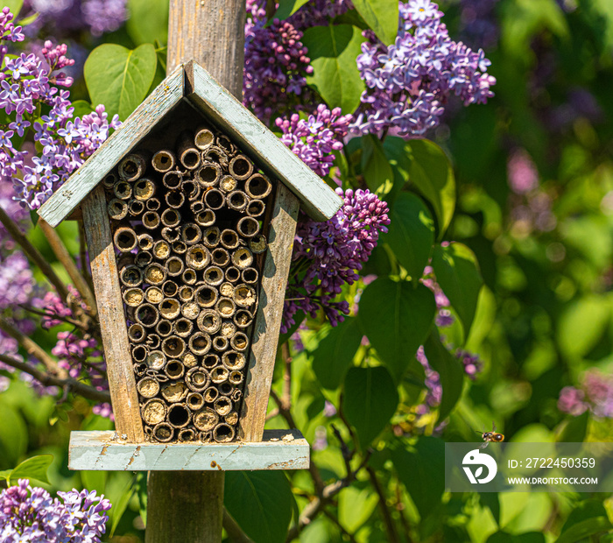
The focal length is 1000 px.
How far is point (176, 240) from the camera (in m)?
0.506
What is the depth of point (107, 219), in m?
0.503
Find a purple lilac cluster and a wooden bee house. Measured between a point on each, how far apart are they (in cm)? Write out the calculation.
Purple lilac cluster: pixel (332, 255), depth ~ 53.3 cm
Wooden bee house: pixel (190, 262), depth ~ 50.8 cm
Difference across the image ~ 7.3 cm
Depth difference = 53.3 - 50.8 = 2.5 cm
Distance = sqrt(difference across the image**2 + depth difference**2) = sqrt(7.3**2 + 2.5**2) = 7.7 cm
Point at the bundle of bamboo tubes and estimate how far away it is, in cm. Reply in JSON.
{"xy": [190, 279], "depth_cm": 51.0}
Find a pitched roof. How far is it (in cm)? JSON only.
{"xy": [214, 111], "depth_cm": 49.4}
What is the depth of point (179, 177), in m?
0.504
